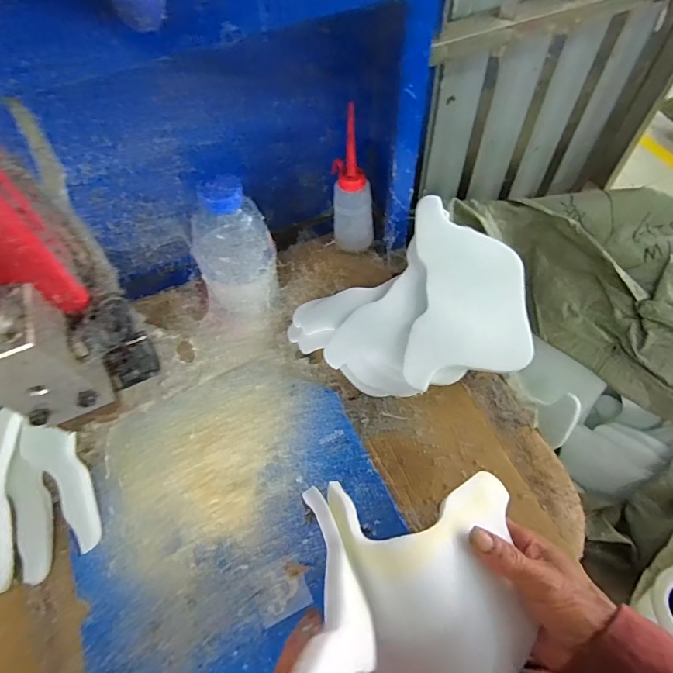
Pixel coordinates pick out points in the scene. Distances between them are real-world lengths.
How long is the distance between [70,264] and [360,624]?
276mm

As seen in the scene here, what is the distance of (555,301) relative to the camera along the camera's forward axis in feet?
2.318

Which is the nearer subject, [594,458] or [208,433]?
[208,433]

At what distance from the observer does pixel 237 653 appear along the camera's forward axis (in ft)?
1.237

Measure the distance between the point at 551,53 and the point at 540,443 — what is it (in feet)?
1.757

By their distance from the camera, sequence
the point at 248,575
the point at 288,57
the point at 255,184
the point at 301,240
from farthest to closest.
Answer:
the point at 301,240 → the point at 255,184 → the point at 288,57 → the point at 248,575

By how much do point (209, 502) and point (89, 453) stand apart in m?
0.150

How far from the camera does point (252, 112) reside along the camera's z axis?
0.484 m

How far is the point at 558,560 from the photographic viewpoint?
33.9 cm

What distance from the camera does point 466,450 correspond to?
0.456 m

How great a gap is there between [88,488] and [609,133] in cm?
101.9

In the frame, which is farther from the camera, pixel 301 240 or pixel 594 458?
pixel 594 458

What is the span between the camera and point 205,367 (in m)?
0.523

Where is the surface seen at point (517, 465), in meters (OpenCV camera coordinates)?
(0.187, 0.133, 0.454)

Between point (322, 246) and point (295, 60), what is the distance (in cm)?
22.4

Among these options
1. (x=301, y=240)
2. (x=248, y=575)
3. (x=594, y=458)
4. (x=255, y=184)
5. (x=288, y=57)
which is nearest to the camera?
(x=248, y=575)

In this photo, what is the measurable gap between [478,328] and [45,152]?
1.360 ft

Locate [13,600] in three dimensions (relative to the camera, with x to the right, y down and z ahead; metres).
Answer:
(-0.298, 0.244, 0.406)

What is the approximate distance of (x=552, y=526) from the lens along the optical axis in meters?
0.422

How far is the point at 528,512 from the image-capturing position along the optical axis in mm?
430

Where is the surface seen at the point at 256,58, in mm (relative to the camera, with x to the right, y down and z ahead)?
(-80, -278, 440)

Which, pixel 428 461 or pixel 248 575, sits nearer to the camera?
pixel 248 575

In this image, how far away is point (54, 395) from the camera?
0.204 m
